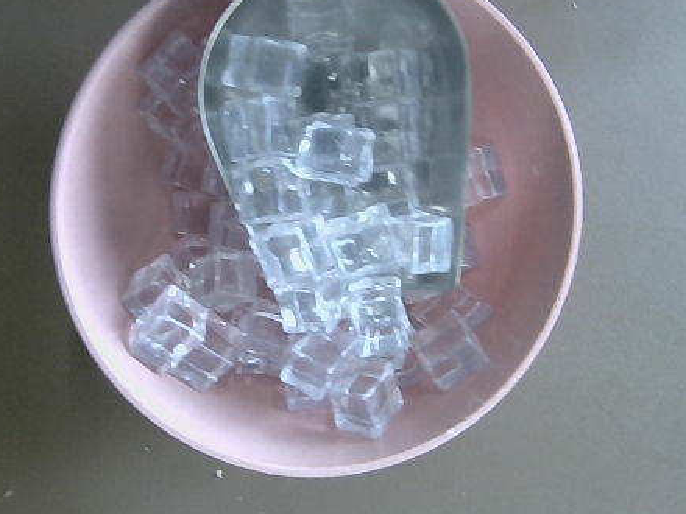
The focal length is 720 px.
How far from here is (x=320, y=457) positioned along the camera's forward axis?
28.1cm

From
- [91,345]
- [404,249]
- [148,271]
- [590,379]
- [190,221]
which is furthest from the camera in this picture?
[590,379]

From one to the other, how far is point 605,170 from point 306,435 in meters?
0.224

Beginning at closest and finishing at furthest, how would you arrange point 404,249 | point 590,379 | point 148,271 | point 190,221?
point 404,249 < point 148,271 < point 190,221 < point 590,379

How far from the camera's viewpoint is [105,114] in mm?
264

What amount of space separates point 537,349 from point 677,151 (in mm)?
190

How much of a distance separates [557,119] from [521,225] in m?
0.051

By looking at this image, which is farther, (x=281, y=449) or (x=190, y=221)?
(x=190, y=221)

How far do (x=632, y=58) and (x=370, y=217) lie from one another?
0.701 feet

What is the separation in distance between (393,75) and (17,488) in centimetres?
25.7

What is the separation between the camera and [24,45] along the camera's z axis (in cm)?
32.8

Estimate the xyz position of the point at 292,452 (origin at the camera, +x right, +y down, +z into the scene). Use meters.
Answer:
(-0.020, 0.075, 0.281)

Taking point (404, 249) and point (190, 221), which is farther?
point (190, 221)

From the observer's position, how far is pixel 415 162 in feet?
0.930

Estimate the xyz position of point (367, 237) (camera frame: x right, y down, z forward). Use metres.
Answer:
(0.009, -0.008, 0.278)

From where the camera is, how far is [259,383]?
31.4 cm

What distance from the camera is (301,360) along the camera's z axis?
0.944 feet

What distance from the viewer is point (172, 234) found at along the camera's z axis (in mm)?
330

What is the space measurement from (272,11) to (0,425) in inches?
9.03

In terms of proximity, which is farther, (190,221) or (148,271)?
(190,221)

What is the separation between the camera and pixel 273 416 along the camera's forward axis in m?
0.306

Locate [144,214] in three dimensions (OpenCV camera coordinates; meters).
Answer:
(-0.089, -0.019, 0.319)

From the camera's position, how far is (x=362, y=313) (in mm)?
281
